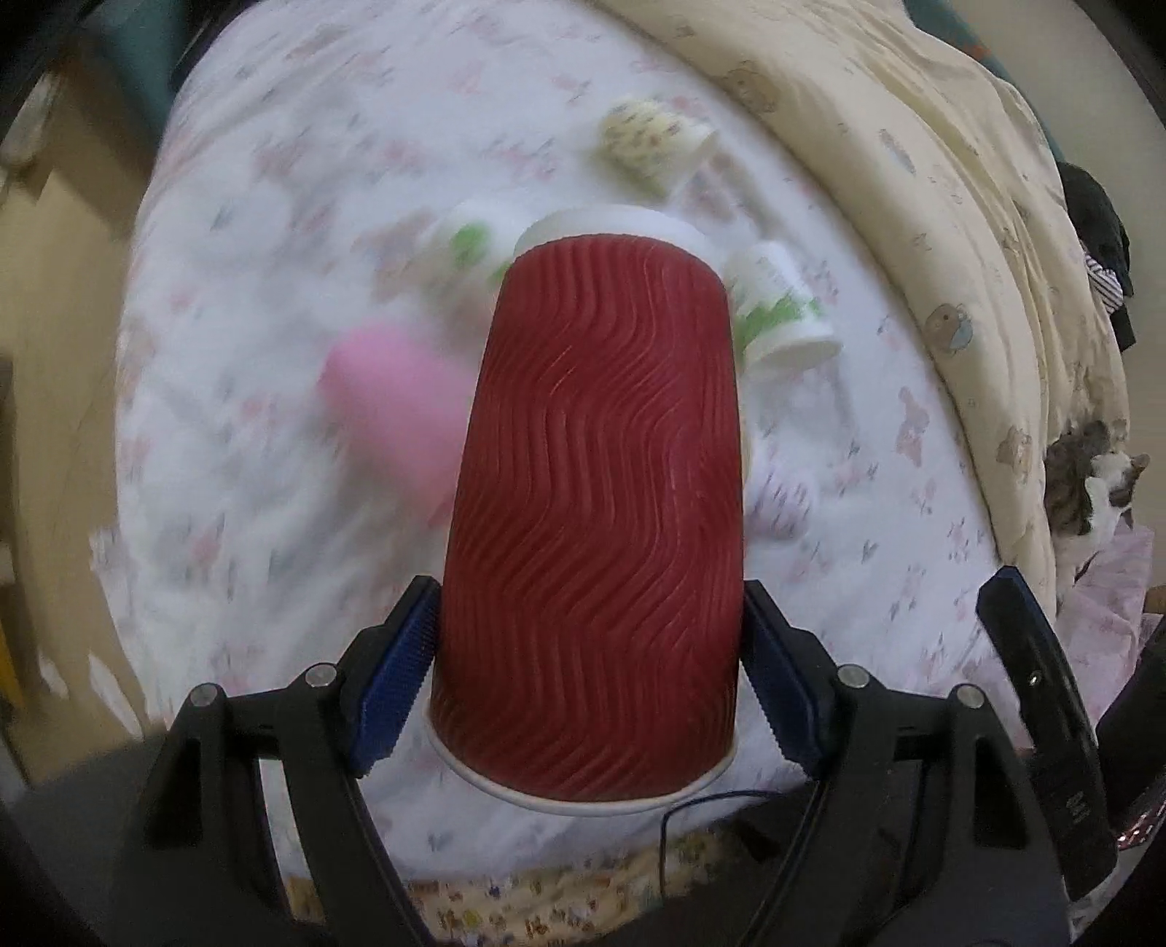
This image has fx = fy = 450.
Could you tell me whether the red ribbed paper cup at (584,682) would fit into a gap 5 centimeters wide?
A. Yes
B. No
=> B
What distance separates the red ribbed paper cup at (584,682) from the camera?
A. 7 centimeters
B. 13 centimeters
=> A
